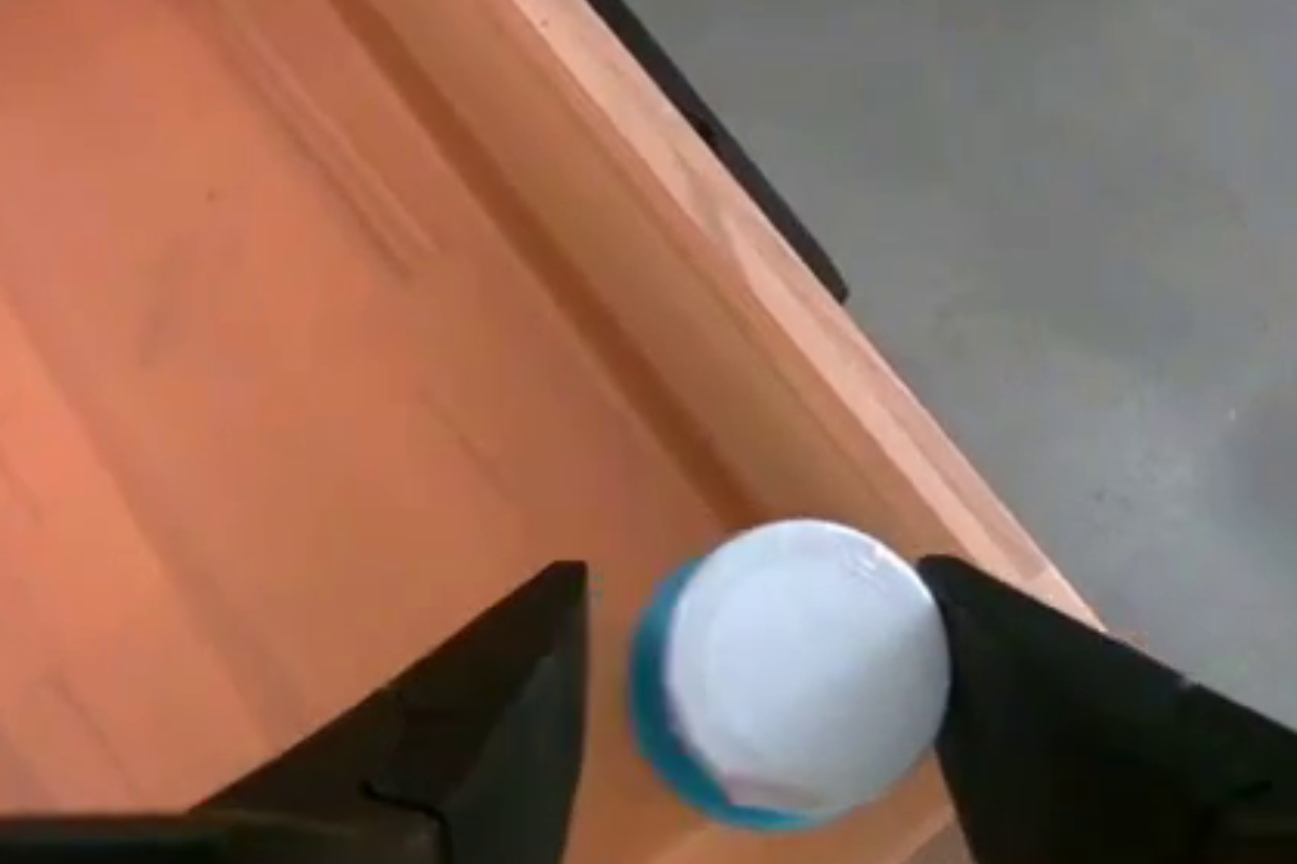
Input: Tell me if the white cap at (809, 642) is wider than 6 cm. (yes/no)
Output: no
